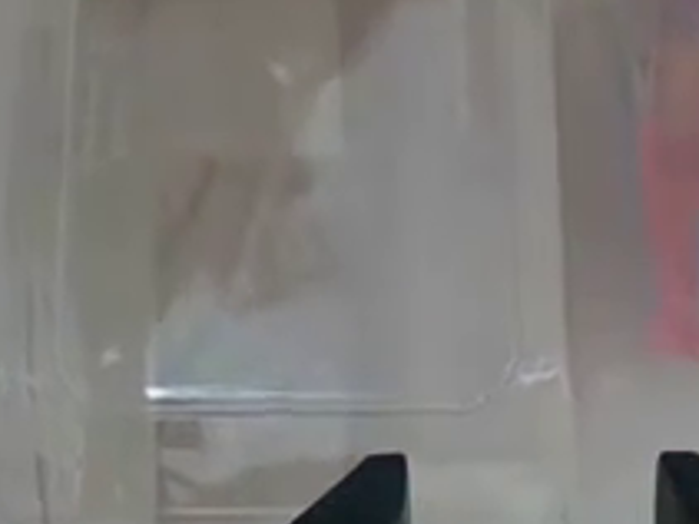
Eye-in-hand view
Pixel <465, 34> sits 28.6cm from the camera.
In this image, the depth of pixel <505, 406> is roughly 26.3cm.
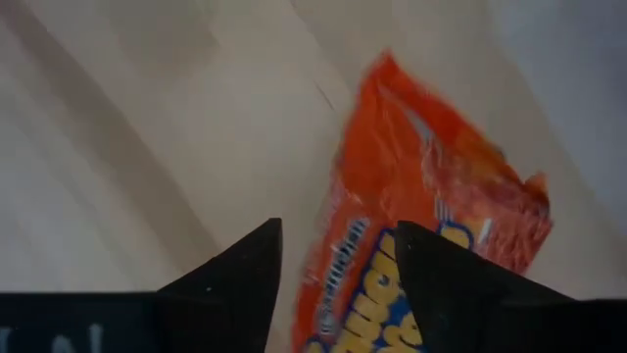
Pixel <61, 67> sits 16.7cm from the camera.
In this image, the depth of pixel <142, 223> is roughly 17.0cm.
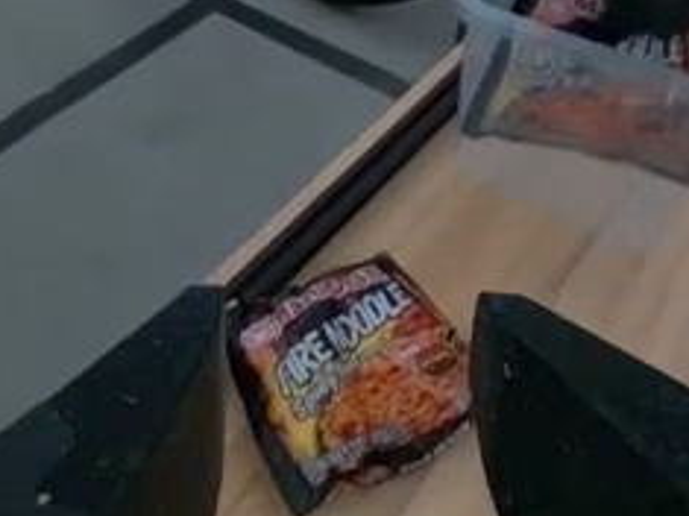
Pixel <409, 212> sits 62.3cm from the camera.
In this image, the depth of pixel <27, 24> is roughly 210.5cm.
